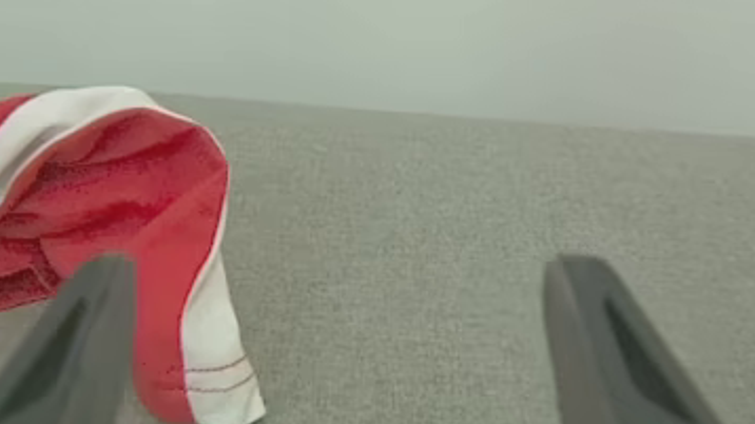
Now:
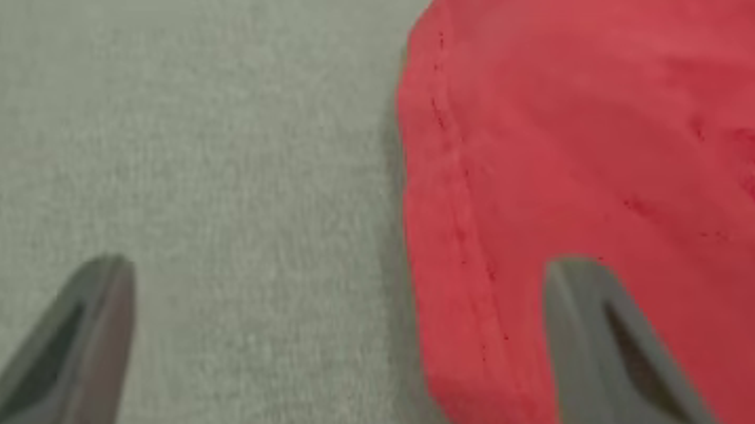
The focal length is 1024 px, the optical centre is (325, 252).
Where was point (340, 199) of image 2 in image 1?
out of view
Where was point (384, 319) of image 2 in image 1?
out of view
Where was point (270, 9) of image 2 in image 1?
[573, 223]
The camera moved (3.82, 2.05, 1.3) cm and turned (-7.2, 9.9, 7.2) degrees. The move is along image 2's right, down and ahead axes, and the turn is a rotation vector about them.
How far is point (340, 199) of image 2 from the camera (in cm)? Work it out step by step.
In image 1: out of view, so can't triangulate
Depth by eye ≈ 26.7 cm
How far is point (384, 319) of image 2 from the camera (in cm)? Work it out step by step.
In image 1: out of view, so can't triangulate
Depth by eye ≈ 23.5 cm
